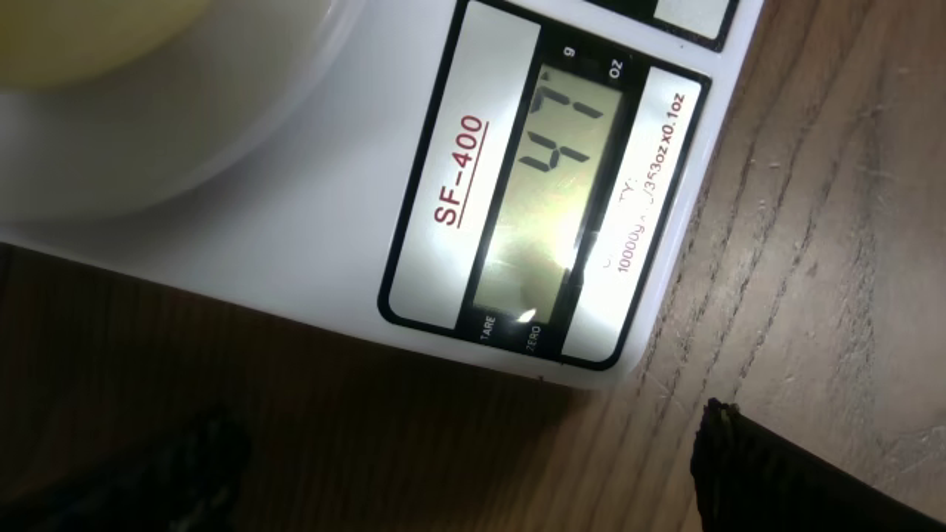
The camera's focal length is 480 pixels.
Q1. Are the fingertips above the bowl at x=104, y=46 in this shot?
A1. No.

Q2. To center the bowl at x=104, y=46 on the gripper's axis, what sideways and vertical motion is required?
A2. 6.0 cm to the left and 7.0 cm up.

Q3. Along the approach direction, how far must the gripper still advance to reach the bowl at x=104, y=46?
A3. It's 1.4 cm.

